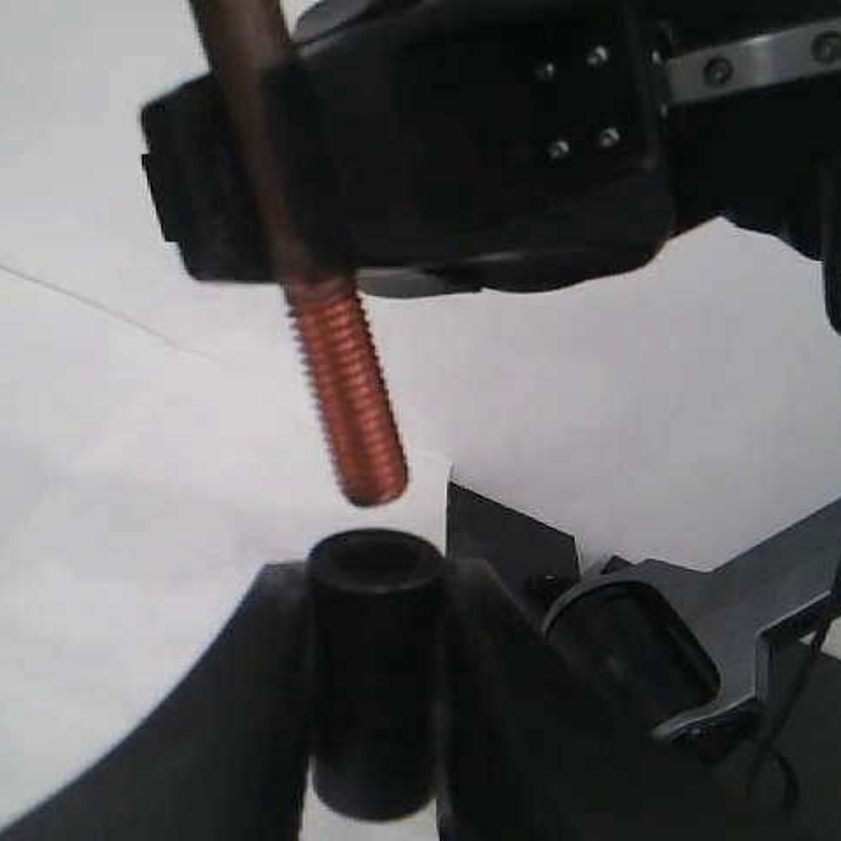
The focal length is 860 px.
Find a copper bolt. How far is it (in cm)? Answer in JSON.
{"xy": [335, 375], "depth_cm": 12.3}
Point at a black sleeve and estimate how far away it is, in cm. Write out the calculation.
Location: (374, 703)
Endpoints: (316, 675), (435, 675)
Size in pixels = 435 − 316 = 119 px
Real size ≈ 1.4 cm
Depth = focal length × real size / size in pixels = 860 × 1.4 / 119 = 10.1 cm
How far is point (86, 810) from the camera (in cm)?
6.4
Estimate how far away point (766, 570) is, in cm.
38.5
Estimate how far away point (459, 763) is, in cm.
9.7
